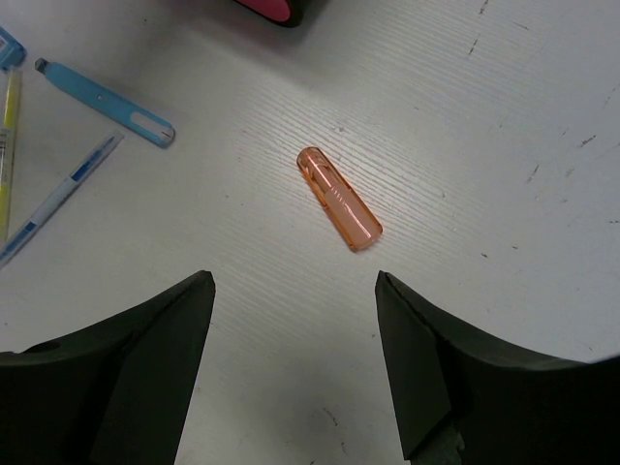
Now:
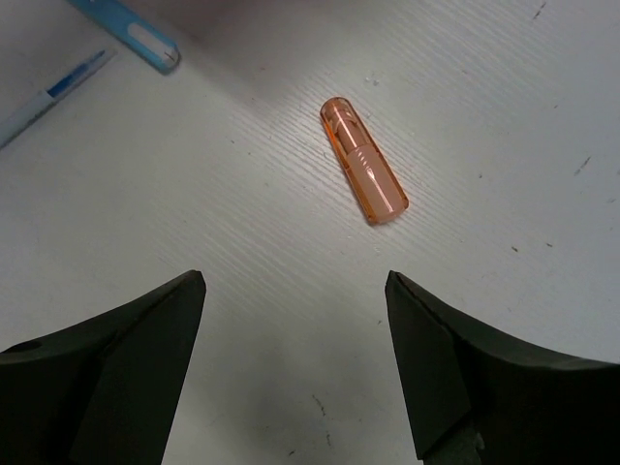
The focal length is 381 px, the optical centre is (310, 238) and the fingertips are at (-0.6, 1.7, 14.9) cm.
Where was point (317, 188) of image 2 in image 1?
[303, 226]
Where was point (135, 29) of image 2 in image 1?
[136, 116]
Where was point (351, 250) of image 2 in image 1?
[339, 275]
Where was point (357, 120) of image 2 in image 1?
[329, 164]
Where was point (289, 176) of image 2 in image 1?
[278, 219]
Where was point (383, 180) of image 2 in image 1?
[358, 212]
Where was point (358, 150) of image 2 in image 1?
[334, 189]
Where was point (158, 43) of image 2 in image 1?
[156, 125]
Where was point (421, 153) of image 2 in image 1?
[389, 183]
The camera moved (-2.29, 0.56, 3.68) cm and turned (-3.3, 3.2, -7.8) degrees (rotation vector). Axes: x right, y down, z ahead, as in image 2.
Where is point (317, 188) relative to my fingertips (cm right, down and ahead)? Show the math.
In image 1: (303, 226)
Lens distortion: small
Corrected for the turn = (303, 226) rotated by (3.3, -3.2, 7.8) degrees = (285, 202)
Parallax in x = 285 - 317 = -32 px
Pixels from centre = 285 - 310 = -25 px
Depth = (focal length * move right - pixels from centre * move ahead) / parallax = (381 * (-2.29) - (-25) * 3.68) / (-32) = (-872.49 - (-92)) / (-32) = -780.49 / (-32) = 24.4 cm
Right of the camera = (x - centre x) * depth / focal length = (317 - 310) * 24.4 / 381 = 0.4 cm
Down from the camera = (y - centre y) * depth / focal length = (188 - 238) * 24.4 / 381 = -3.2 cm
From the fingertips = (right, down, depth) - fingertips = (0.4, -3.2, 24.4) - (-0.6, 1.7, 14.9) = (1.0, -4.9, 9.5) cm
Between the fingers? no
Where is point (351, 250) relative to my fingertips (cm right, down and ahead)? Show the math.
In image 1: (339, 275)
Lens distortion: small
Corrected for the turn = (339, 275) rotated by (3.3, -3.2, 7.8) degrees = (314, 255)
Parallax in x = 314 - 351 = -37 px
Pixels from centre = 314 - 310 = 4 px
Depth = (focal length * move right - pixels from centre * move ahead) / parallax = (381 * (-2.29) - 4 * 3.68) / (-37) = (-872.49 - 14.72) / (-37) = -887.21 / (-37) = 24.0 cm
Right of the camera = (x - centre x) * depth / focal length = (351 - 310) * 24.0 / 381 = 2.6 cm
Down from the camera = (y - centre y) * depth / focal length = (250 - 238) * 24.0 / 381 = 0.8 cm
From the fingertips = (right, down, depth) - fingertips = (2.6, 0.8, 24.0) - (-0.6, 1.7, 14.9) = (3.2, -0.9, 9.1) cm
Between the fingers? no
